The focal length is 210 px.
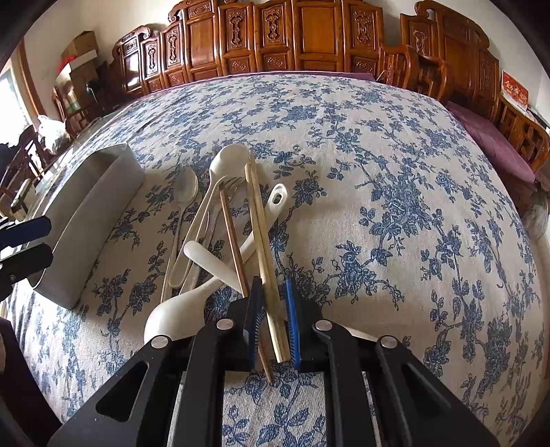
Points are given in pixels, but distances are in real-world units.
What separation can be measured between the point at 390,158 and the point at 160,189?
27.1 centimetres

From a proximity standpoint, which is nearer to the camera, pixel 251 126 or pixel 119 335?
pixel 119 335

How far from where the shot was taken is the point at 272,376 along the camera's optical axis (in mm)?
106

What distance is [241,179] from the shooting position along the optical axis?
0.20 metres

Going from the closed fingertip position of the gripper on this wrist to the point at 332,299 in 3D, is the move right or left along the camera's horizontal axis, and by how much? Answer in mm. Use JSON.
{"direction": "right", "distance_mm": 37}

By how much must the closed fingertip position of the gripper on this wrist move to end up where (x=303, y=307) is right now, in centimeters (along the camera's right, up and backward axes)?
(1.3, 0.1, 3.5)

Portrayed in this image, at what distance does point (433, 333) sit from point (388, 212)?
0.358 ft

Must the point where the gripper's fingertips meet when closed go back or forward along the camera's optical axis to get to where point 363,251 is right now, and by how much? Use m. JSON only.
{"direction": "forward", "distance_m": 0.019}

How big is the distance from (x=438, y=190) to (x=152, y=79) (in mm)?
1779

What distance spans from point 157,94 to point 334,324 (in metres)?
0.84

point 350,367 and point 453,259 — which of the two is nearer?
point 350,367

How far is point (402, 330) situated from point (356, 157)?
0.595 feet

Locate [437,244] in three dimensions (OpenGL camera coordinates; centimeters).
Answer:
(14.1, -1.0, -14.3)

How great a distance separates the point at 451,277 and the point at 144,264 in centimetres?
26.1

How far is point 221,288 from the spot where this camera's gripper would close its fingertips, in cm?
4.1

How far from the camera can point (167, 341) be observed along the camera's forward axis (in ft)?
0.21

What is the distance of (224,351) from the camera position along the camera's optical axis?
67mm

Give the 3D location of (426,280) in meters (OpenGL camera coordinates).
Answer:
(0.116, -0.037, -0.127)

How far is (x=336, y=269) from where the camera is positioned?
14.3 cm

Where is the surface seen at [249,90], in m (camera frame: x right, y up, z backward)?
(-0.055, 0.312, -0.391)

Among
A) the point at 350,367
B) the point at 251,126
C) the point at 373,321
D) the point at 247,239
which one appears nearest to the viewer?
the point at 350,367

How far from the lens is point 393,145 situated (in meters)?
0.23

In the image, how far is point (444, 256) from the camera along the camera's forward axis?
13.5 cm

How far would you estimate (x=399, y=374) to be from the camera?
0.155ft

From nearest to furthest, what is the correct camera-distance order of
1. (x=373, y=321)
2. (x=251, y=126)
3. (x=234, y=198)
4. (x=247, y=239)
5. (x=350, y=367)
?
(x=350, y=367) → (x=373, y=321) → (x=247, y=239) → (x=234, y=198) → (x=251, y=126)

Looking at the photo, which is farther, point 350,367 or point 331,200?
point 331,200

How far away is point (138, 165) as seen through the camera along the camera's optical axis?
219 mm
